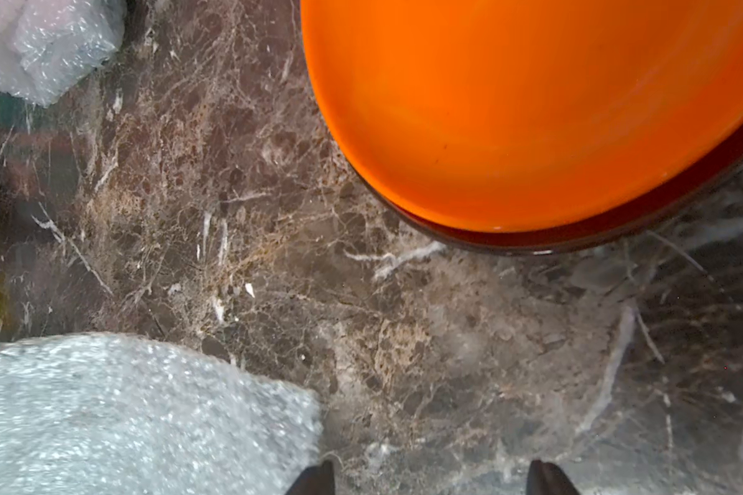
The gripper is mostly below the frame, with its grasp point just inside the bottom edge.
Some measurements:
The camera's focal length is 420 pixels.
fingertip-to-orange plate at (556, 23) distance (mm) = 119
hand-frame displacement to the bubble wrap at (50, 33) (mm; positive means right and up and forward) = (-224, 84, 212)
